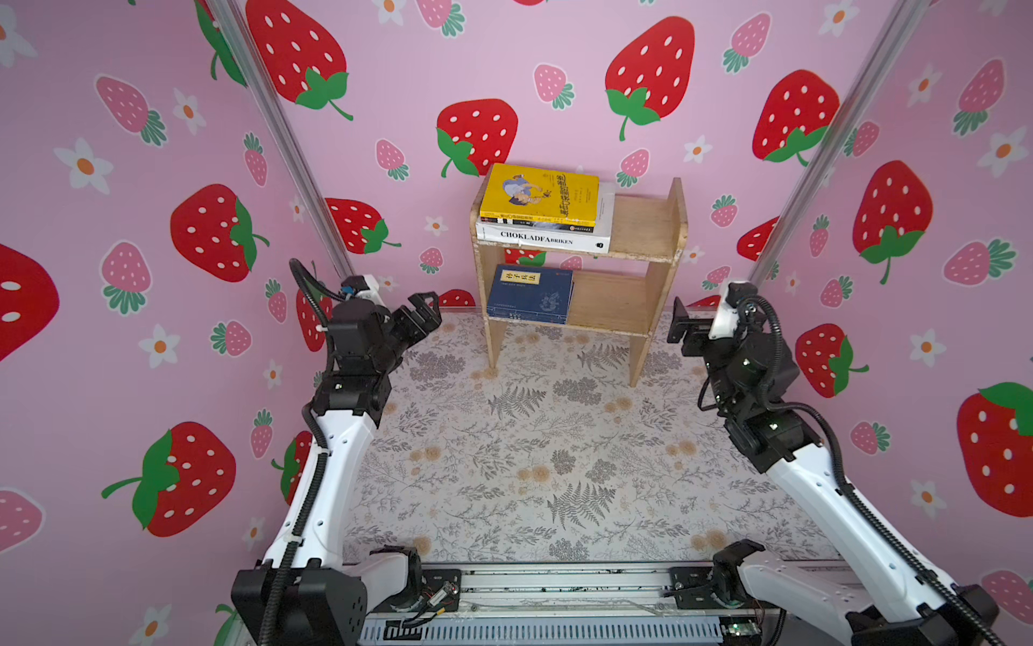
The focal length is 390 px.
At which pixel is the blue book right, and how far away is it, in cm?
(538, 294), 91.3 cm
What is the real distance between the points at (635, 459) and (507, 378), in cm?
38.9
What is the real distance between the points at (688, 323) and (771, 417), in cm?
17.6
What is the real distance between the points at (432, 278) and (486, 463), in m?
0.580
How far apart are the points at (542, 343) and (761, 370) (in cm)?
72.4
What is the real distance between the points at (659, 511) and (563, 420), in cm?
29.8
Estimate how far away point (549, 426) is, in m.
0.985
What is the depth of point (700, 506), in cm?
85.7
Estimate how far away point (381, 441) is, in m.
0.961
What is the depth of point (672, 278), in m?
0.770
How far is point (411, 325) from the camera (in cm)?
65.0
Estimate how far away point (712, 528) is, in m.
0.832
